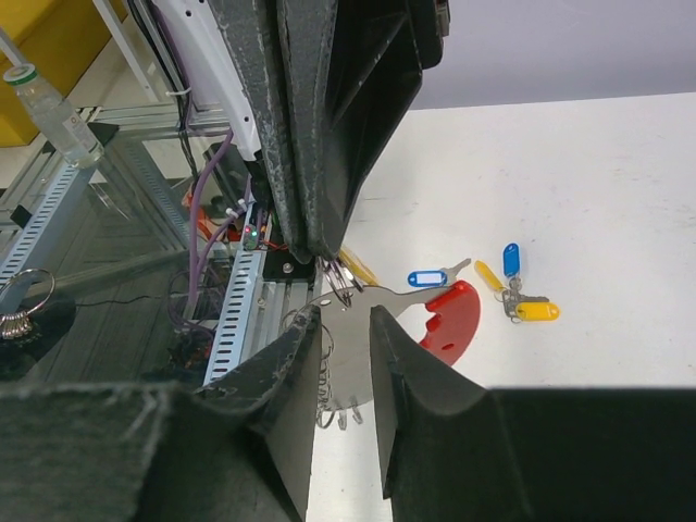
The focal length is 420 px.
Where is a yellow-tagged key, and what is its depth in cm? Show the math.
Position in the image: (527, 310)
Endpoints: (517, 311), (559, 311)
Size in the image = 559 - 517 = 42 px
Actual size ~ 4.7 cm
Distance from the camera = focal length * actual size / size in the image = 420 * 4.7 / 42 = 47.0 cm
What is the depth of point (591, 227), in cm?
54.4
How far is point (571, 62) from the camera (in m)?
0.70
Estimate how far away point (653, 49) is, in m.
0.68
